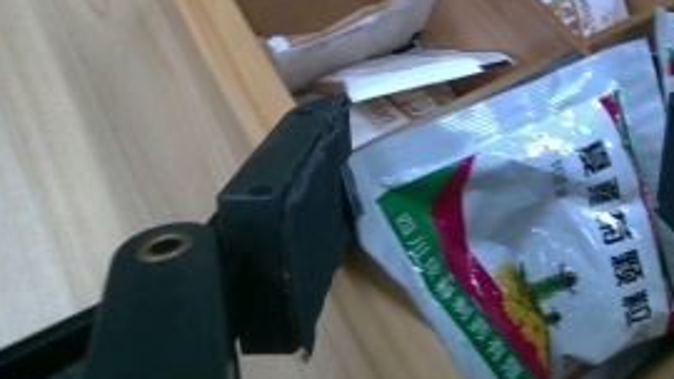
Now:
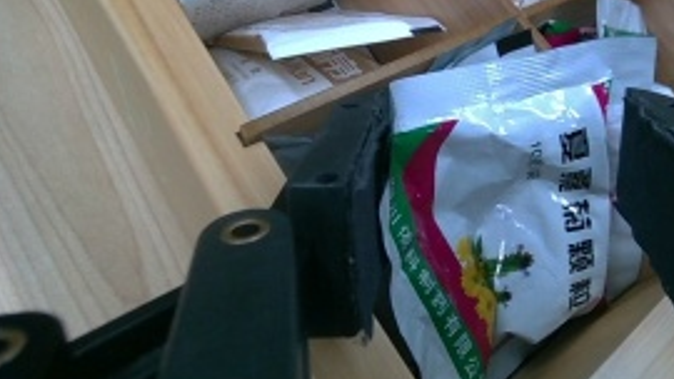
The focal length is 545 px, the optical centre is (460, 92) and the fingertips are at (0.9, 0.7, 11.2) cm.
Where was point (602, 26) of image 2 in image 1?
[666, 49]
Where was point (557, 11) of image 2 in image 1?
[623, 37]
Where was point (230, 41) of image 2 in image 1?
[322, 86]
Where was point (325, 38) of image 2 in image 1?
[399, 80]
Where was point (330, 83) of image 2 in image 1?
[408, 119]
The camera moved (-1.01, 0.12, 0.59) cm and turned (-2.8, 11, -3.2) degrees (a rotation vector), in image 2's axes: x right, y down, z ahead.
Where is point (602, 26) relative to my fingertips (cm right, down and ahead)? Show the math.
In image 1: (666, 49)
Lens distortion: small
Corrected for the turn = (666, 49) rotated by (2.8, -11, 3.2) degrees = (557, 33)
Shift in x = 557 - 602 = -45 px
Pixels from centre = 557 - 460 = 97 px
Depth = (focal length * move right - pixels from centre * move ahead) / shift = (545 * (-1.01) - 97 * 0.59) / (-45) = (-550.45 - 57.23) / (-45) = -607.68 / (-45) = 13.5 cm
Right of the camera = (x - centre x) * depth / focal length = (602 - 460) * 13.5 / 545 = 3.5 cm
Down from the camera = (y - centre y) * depth / focal length = (26 - 92) * 13.5 / 545 = -1.6 cm
Offset = (right, down, depth) - fingertips = (3.5, -1.6, 13.5) - (0.9, 0.7, 11.2) = (2.6, -2.3, 2.3) cm
Is that point where the fingertips would close? no
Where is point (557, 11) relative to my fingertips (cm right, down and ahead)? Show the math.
In image 1: (623, 37)
Lens distortion: small
Corrected for the turn = (623, 37) rotated by (2.8, -11, 3.2) degrees = (518, 19)
Shift in x = 518 - 557 = -39 px
Pixels from centre = 518 - 460 = 58 px
Depth = (focal length * move right - pixels from centre * move ahead) / shift = (545 * (-1.01) - 58 * 0.59) / (-39) = (-550.45 - 34.22) / (-39) = -584.67 / (-39) = 15.0 cm
Right of the camera = (x - centre x) * depth / focal length = (557 - 460) * 15.0 / 545 = 2.7 cm
Down from the camera = (y - centre y) * depth / focal length = (11 - 92) * 15.0 / 545 = -2.2 cm
Offset = (right, down, depth) - fingertips = (2.7, -2.2, 15.0) - (0.9, 0.7, 11.2) = (1.8, -2.9, 3.8) cm
Is that point where the fingertips would close? no
